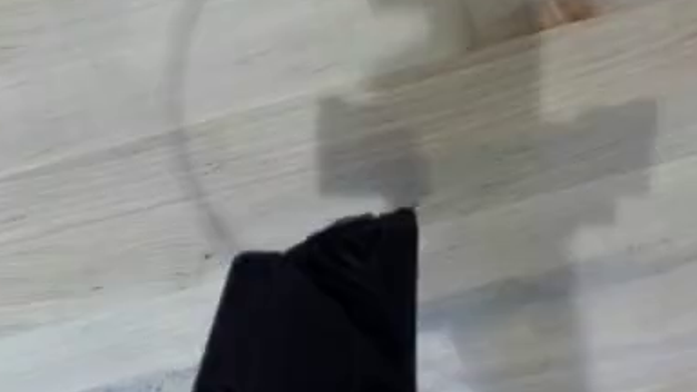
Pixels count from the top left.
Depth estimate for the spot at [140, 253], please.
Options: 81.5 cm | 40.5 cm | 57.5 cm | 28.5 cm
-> 40.5 cm
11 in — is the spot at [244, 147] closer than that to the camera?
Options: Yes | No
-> No
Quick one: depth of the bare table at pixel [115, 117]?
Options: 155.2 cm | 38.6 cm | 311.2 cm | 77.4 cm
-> 38.6 cm
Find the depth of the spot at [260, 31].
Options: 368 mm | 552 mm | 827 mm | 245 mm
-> 368 mm
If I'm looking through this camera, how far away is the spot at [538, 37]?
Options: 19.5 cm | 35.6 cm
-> 35.6 cm
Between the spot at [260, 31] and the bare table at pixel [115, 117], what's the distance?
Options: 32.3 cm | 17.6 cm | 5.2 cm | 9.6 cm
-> 9.6 cm
